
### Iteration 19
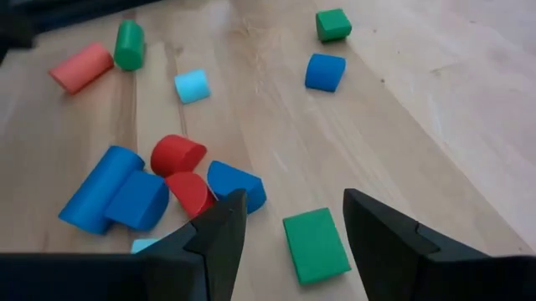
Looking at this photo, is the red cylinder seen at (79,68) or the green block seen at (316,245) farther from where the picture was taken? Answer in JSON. {"answer": "red cylinder"}

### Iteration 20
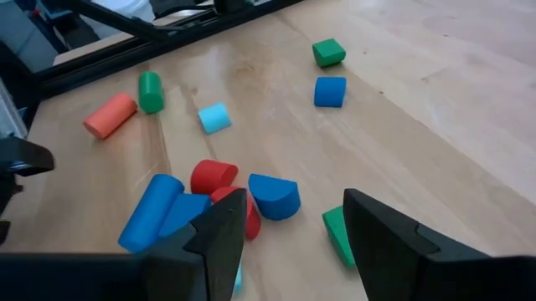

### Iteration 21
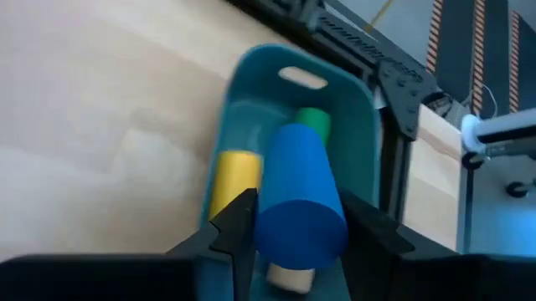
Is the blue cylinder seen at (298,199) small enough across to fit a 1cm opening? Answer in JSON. {"answer": false}

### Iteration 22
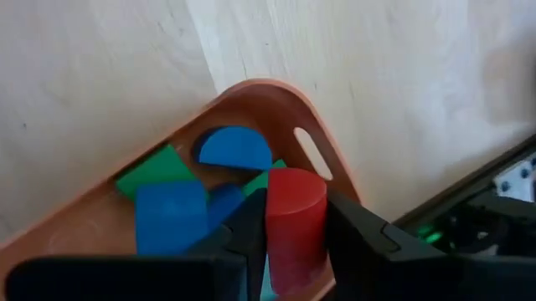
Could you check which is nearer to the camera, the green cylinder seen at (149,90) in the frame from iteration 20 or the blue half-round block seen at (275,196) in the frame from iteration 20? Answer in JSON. {"answer": "blue half-round block"}
